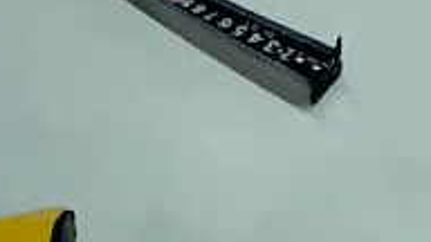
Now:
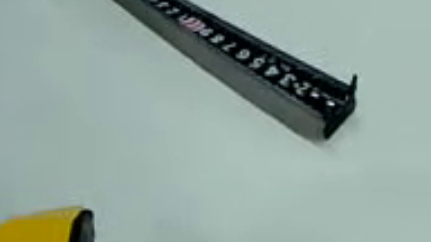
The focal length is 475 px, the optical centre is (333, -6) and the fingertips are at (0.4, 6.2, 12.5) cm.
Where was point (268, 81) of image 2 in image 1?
[251, 49]
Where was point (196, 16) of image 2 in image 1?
out of view
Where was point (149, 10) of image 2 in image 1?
out of view
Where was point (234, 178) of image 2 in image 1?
[222, 151]
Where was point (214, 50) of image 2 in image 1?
[196, 21]
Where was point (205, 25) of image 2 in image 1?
out of view
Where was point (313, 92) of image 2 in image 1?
[297, 57]
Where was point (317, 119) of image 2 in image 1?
[303, 85]
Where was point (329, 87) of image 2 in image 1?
[313, 51]
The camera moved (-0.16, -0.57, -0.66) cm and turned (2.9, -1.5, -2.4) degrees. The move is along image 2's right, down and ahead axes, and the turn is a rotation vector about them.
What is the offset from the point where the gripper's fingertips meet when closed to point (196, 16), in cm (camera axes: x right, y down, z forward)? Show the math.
Match in image 1: out of view, so can't triangulate
Depth by eye ≈ 26.7 cm
Right of the camera ≈ -7.9 cm
Down from the camera ≈ 1.3 cm
From the fingertips = (right, down, depth) − fingertips = (-7.9, 1.3, 26.7) − (0.4, 6.2, 12.5) = (-8.3, -4.9, 14.2) cm
Between the fingers? no
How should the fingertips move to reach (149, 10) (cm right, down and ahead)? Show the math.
Match in image 1: out of view, so can't triangulate
Depth by eye ≈ 27.0 cm
Right of the camera ≈ -11.0 cm
Down from the camera ≈ 0.9 cm
From the fingertips = (right, down, depth) − fingertips = (-11.0, 0.9, 27.0) − (0.4, 6.2, 12.5) = (-11.4, -5.3, 14.5) cm
Between the fingers? no
